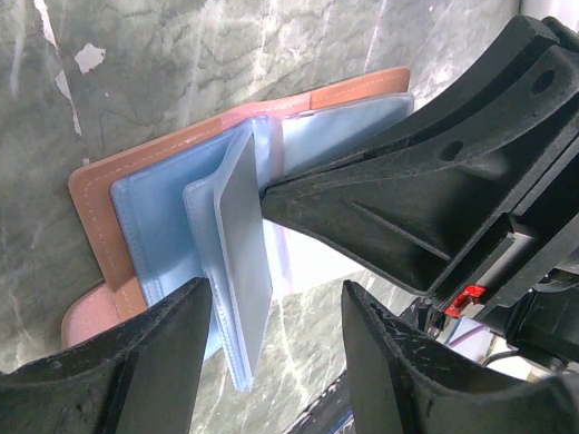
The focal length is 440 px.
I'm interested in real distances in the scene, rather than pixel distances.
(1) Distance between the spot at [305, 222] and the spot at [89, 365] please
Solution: around 0.117 m
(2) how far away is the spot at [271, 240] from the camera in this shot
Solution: around 0.201 m
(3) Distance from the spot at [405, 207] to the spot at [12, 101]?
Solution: around 0.132 m
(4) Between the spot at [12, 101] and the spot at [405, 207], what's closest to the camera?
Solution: the spot at [12, 101]
